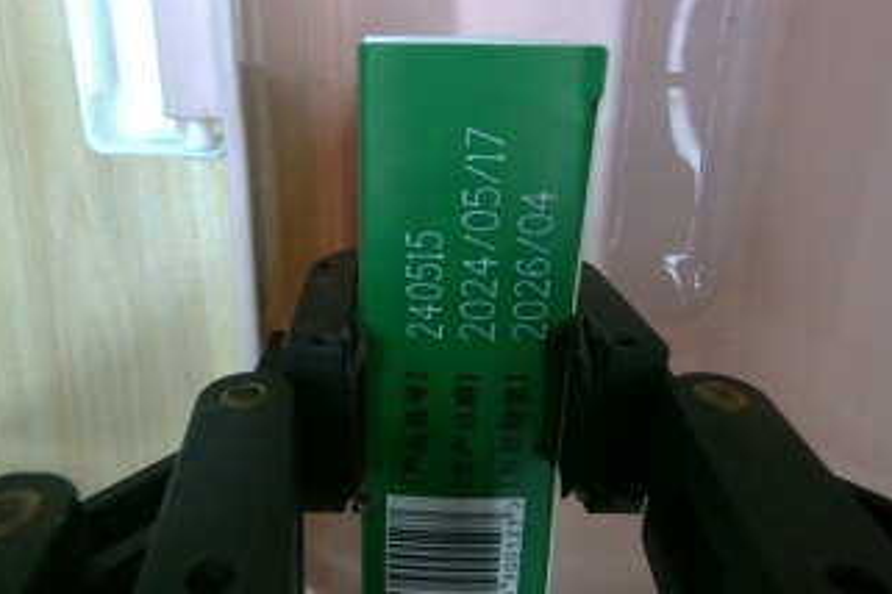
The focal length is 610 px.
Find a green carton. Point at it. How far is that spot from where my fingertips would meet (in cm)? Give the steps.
Where the fingertips would meet: pixel (441, 295), depth ~ 11.2 cm
Green carton: pixel (479, 303), depth ~ 7.7 cm
Forward = object depth - fingertip depth = 7.7 - 11.2 = -3.5 cm
Right of the fingertips ~ 0.2 cm
Down from the fingertips ~ -0.1 cm
Straight-line distance = sqrt(forward**2 + right**2 + down**2) = sqrt((-3.5)**2 + 0.2**2 + (-0.1)**2) = 3.5 cm
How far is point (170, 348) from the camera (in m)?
0.233
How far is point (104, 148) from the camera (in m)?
0.107
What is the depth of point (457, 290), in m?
0.077
